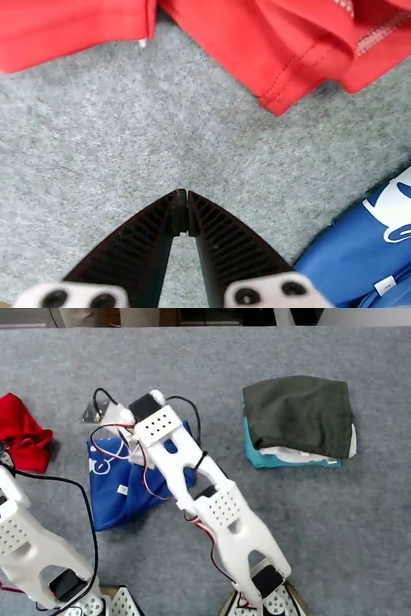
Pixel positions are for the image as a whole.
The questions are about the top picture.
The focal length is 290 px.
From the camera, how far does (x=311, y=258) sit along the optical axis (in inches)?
7.96

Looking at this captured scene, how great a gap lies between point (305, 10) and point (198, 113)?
0.07 meters

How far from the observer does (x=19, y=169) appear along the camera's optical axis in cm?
17.8

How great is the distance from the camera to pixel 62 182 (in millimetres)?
185

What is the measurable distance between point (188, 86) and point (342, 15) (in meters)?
0.07

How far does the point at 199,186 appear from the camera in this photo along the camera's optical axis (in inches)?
7.38

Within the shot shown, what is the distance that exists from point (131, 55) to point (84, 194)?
0.317 ft

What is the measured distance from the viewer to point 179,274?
234 millimetres

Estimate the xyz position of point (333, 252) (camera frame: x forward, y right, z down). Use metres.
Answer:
(0.193, 0.089, 0.066)

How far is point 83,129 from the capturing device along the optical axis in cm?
16.5

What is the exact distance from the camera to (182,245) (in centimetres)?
21.7

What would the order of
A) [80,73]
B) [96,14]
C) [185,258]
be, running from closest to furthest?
[96,14]
[80,73]
[185,258]

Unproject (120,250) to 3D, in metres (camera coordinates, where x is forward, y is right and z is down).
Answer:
(0.093, -0.025, 0.031)

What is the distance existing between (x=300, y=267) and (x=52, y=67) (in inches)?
7.96

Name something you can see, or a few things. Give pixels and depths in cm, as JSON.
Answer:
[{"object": "red shirt", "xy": [256, 38], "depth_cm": 13.1}, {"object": "blue shirt", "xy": [365, 244], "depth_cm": 18.2}]

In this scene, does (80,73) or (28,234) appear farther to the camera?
(28,234)

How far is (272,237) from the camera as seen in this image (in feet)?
0.70

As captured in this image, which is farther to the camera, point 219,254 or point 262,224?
point 262,224
